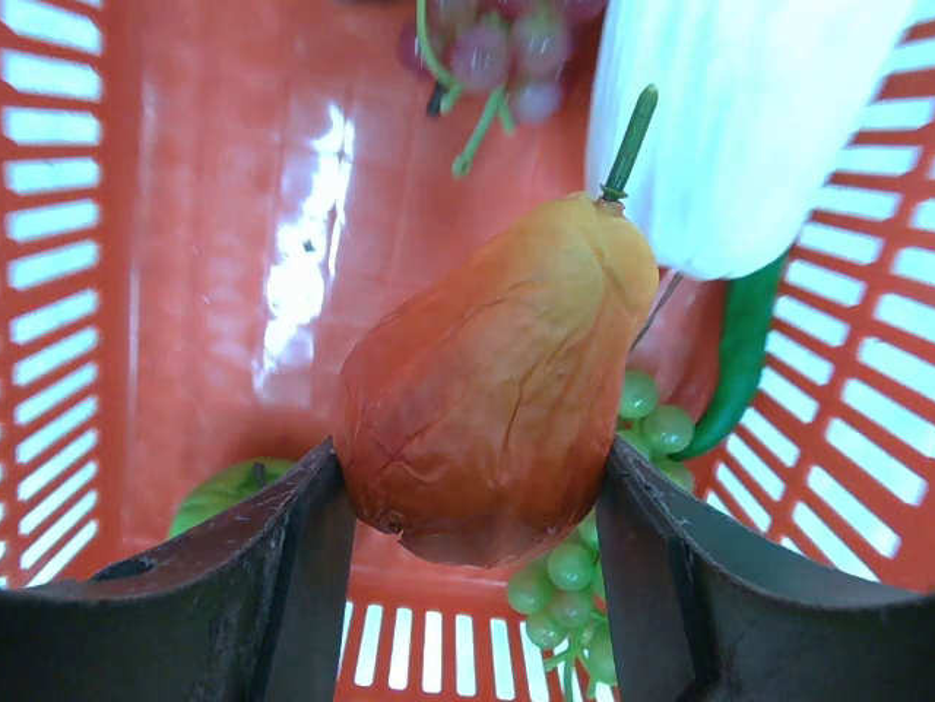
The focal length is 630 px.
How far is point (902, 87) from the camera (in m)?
0.200
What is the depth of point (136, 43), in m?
0.219
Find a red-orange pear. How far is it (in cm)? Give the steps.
Pixel: (497, 366)
Edges: (432, 560), (535, 206)
Size in the image = sqrt((535 - 432)**2 + (560 - 206)**2) = 369 px
Actual size ~ 7.3 cm
Distance from the camera = focal length * actual size / size in the image = 630 * 7.3 / 369 = 12.5 cm
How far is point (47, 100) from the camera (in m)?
0.185
